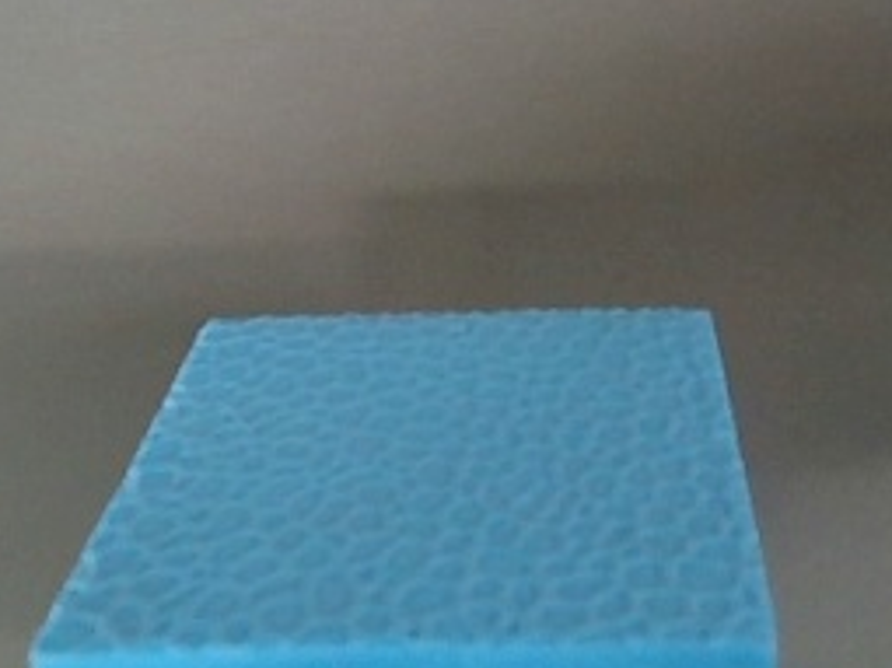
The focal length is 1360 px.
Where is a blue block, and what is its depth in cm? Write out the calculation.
Pixel: (407, 648)
Opposite edges: (33, 654), (774, 654)
Size in the image = 774 − 33 = 741 px
Physical size ≈ 6.1 cm
Distance = focal length × physical size ÷ size in the image = 1360 × 6.1 ÷ 741 = 11.2 cm
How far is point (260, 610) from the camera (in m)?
0.12
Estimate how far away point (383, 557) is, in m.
0.12
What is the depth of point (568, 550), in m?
0.12
